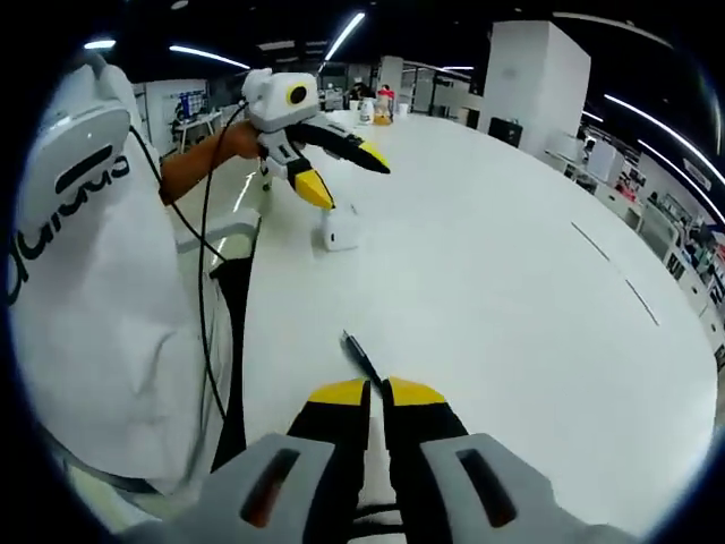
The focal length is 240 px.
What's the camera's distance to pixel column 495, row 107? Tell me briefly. Estimated at 237.2 cm.
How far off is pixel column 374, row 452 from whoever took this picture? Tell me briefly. About 11.5 cm from the camera.
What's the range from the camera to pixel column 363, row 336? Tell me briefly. Pixel column 363, row 336 sits about 17.7 cm away.
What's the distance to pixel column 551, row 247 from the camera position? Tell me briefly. Pixel column 551, row 247 sits about 29.8 cm away.
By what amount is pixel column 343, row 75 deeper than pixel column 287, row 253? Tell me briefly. 406.8 cm behind.
